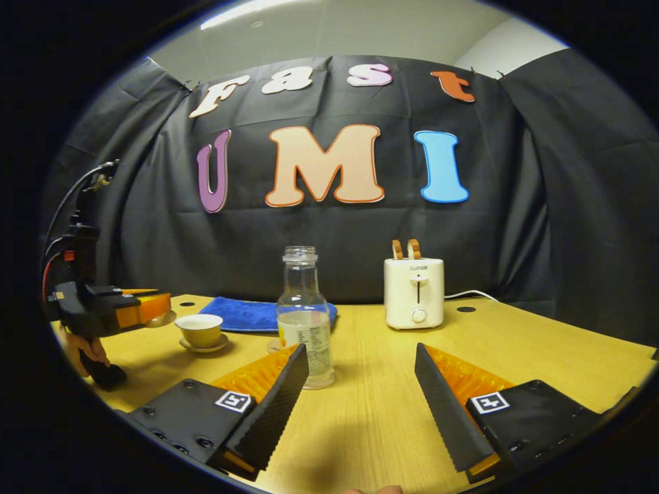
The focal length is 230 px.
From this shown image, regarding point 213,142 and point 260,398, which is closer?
point 260,398

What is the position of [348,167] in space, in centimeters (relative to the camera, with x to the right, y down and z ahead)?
(5.0, -27.1, 61.5)

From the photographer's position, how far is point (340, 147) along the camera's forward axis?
0.619m

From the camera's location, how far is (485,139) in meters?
0.533

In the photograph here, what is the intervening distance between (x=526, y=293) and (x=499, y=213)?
1.081 ft

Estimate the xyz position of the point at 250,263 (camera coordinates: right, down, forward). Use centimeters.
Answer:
(-26.3, 6.1, 69.1)

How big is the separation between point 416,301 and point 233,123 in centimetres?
95.0

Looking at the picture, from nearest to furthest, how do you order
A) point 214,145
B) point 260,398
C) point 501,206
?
point 260,398, point 501,206, point 214,145

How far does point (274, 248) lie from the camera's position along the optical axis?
66.5cm

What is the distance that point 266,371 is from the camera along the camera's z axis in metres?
0.101

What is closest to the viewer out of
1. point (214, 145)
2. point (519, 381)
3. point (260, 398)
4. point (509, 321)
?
point (260, 398)

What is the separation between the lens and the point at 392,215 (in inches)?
23.71

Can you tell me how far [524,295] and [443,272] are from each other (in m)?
0.458

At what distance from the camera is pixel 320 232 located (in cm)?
63.6

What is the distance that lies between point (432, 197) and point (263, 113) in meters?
0.721

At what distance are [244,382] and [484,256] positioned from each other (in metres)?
0.694

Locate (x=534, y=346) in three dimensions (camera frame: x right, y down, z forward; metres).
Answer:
(0.315, 0.183, 0.192)

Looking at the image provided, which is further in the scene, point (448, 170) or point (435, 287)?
point (448, 170)

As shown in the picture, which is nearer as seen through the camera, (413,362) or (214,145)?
(413,362)

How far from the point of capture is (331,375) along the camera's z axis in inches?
8.55

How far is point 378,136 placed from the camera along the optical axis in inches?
23.82

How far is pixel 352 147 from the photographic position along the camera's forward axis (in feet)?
2.011

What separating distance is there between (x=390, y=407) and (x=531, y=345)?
265 mm
